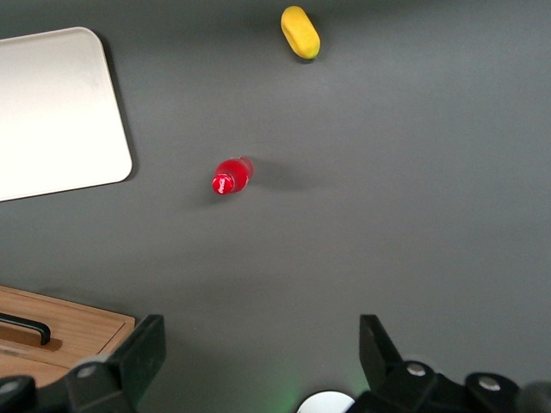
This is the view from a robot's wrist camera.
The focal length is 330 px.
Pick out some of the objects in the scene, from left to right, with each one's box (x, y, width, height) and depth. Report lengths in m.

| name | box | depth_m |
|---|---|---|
| white tray | [0, 28, 132, 173] | 0.597 |
| wooden drawer box | [0, 287, 135, 100] | 0.604 |
| red bottle | [212, 157, 42, 37] | 0.485 |
| yellow mango | [281, 6, 39, 53] | 0.524 |

